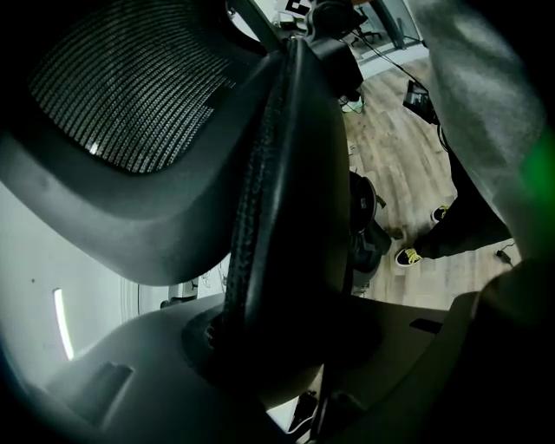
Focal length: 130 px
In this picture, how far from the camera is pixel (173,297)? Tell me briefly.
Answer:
Close to 58.4 inches.
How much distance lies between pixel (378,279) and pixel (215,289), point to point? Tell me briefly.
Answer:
Around 41.5 inches.
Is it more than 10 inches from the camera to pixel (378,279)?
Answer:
Yes.
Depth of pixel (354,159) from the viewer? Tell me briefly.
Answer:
Somewhere near 40.4 inches.
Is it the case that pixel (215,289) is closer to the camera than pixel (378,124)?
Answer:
Yes.
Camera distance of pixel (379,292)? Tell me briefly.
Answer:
Roughly 26.5 inches from the viewpoint.
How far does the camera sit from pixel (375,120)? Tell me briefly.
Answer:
Looks like 35.1 inches.
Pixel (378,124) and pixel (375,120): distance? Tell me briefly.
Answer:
Looks like 2.5 inches.
